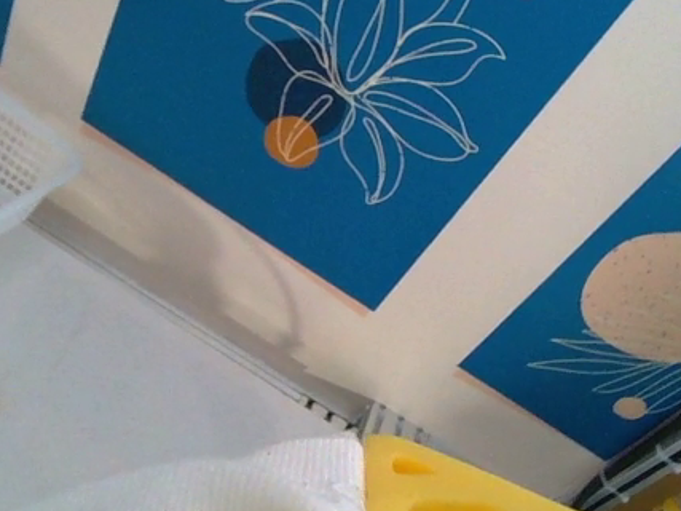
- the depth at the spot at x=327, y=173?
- approximately 68.3 centimetres
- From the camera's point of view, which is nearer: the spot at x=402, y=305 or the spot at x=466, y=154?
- the spot at x=466, y=154
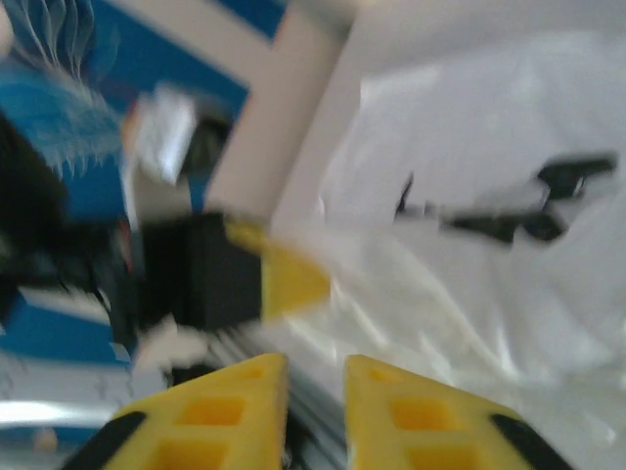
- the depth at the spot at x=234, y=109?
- approximately 79.1 centimetres
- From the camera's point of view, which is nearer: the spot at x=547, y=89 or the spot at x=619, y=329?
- the spot at x=619, y=329
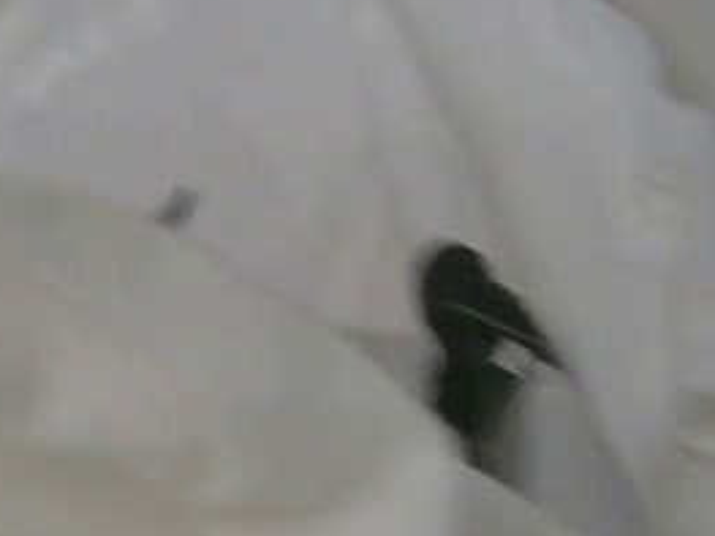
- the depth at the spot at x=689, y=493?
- approximately 27.0 centimetres
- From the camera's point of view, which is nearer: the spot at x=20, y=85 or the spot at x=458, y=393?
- the spot at x=458, y=393
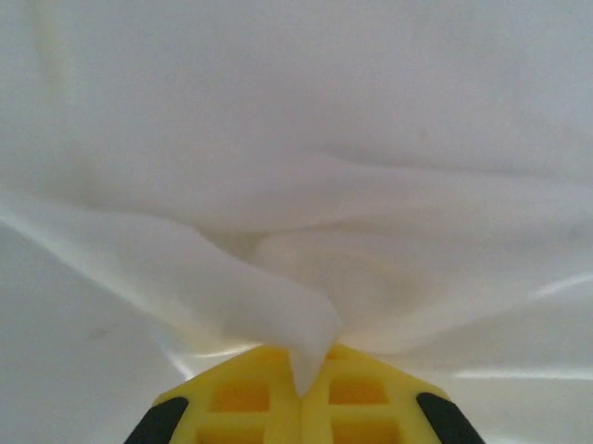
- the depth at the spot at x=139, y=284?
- approximately 10.7 centimetres
